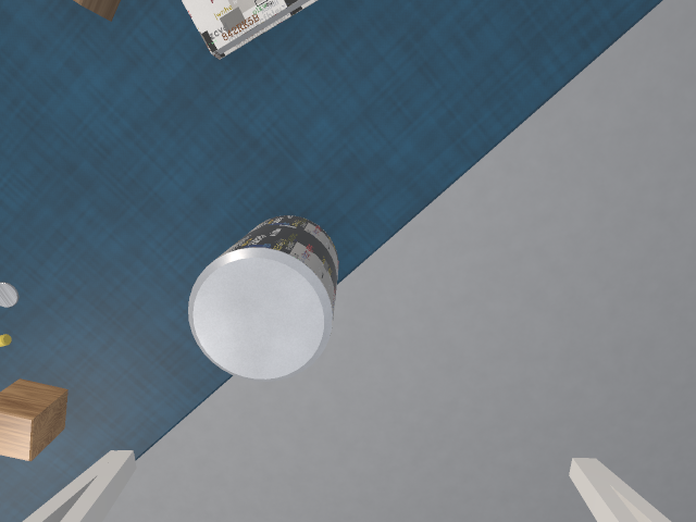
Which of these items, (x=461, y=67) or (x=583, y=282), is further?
(x=583, y=282)

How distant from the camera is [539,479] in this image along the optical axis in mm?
1499

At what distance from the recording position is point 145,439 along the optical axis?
13.87 inches

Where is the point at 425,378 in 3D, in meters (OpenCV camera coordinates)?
(0.268, 0.407, 1.393)

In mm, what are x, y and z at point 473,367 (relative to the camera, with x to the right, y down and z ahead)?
(429, 362, 1380)

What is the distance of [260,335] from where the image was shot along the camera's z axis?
0.205 meters

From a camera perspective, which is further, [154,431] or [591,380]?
[591,380]

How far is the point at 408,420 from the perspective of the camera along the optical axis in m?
1.437

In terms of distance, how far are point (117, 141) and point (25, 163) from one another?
71 mm

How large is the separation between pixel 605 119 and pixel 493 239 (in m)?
0.459

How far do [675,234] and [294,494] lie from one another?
1.580 meters

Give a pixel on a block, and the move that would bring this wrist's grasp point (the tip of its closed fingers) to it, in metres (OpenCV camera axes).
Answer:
[30,418], offset (-0.238, 0.075, 0.217)

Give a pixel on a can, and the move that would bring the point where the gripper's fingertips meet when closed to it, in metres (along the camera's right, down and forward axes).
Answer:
(268, 300), offset (-0.040, -0.023, 0.115)

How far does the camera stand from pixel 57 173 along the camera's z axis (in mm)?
293

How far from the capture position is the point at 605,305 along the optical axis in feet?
4.320

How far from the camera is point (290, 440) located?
4.803ft

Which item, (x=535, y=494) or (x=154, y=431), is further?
(x=535, y=494)

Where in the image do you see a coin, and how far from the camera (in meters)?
(8, 295), 0.316 meters

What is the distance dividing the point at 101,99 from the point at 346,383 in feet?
4.111

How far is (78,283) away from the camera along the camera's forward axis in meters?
0.315
